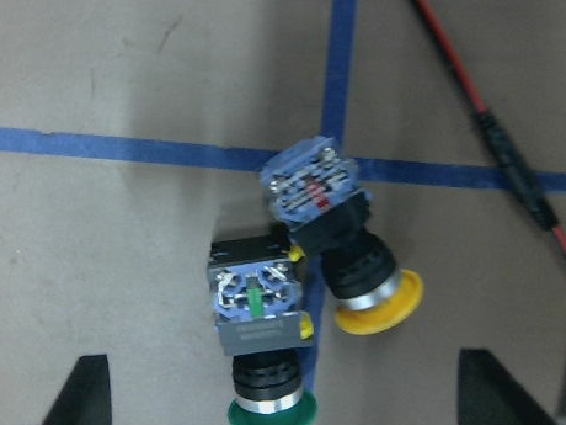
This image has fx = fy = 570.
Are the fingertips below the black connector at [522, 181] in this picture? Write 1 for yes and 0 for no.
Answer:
1.
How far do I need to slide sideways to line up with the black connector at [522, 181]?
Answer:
The left-right offset of the black connector at [522, 181] with respect to the end effector is 10.9 cm right.
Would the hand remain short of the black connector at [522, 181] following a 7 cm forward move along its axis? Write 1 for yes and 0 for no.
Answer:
1
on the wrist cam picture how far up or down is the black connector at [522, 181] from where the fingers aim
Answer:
To bring the jaws onto the black connector at [522, 181] vertically in the wrist view, the gripper should travel 3.9 cm up.
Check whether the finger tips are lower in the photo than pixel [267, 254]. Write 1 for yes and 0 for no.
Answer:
1.
